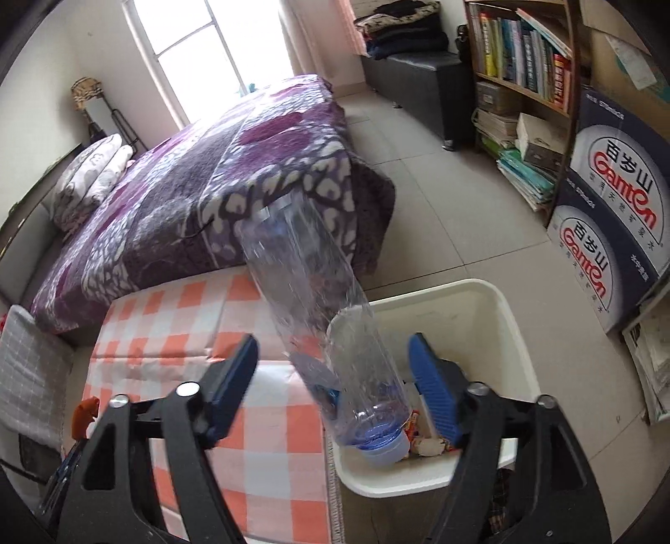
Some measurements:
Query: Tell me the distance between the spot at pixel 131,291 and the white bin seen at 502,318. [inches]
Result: 29.6 in.
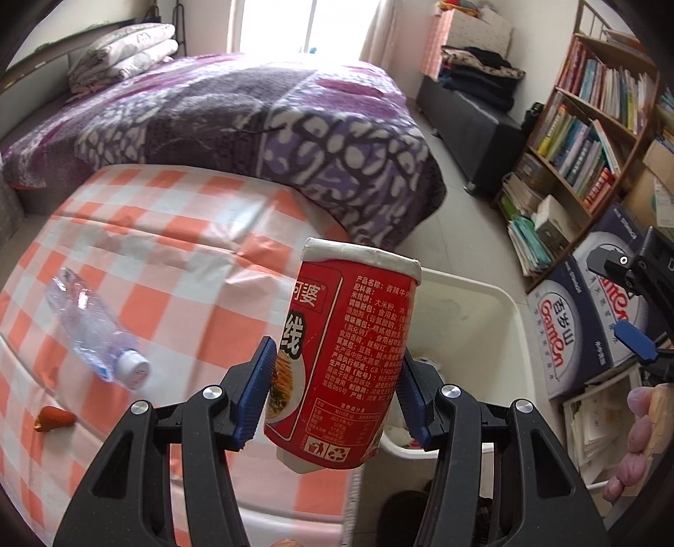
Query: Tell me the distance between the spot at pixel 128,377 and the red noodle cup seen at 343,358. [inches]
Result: 7.4 in.
